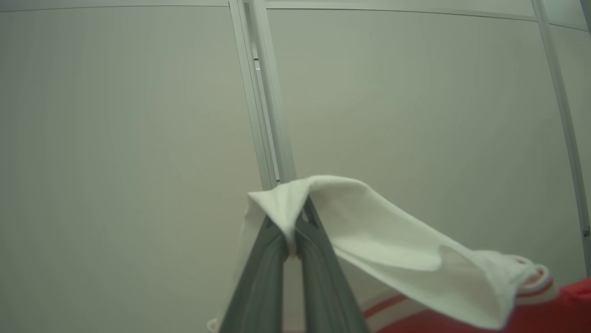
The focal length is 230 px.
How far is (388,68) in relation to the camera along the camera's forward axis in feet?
1.882

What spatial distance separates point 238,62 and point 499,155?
80.0 cm

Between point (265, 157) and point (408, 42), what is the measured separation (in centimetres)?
49.8

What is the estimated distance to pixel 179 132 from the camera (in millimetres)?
432

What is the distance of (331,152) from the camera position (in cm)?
52.6

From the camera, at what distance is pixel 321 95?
1.707 ft

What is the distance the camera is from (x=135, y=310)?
391mm

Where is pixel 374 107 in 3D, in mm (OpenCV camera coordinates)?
(195, -172, 560)

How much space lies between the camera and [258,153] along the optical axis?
474 mm

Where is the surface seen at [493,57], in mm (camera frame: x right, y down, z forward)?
(630, -381, 691)

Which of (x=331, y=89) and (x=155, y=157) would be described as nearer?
(x=155, y=157)

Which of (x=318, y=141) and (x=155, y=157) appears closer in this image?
(x=155, y=157)

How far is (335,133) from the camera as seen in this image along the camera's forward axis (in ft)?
1.740

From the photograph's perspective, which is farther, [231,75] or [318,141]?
[318,141]

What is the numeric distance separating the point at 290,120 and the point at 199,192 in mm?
241

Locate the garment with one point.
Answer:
(392,240)

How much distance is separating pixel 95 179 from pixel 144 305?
0.786 feet

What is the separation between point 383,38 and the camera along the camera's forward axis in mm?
572
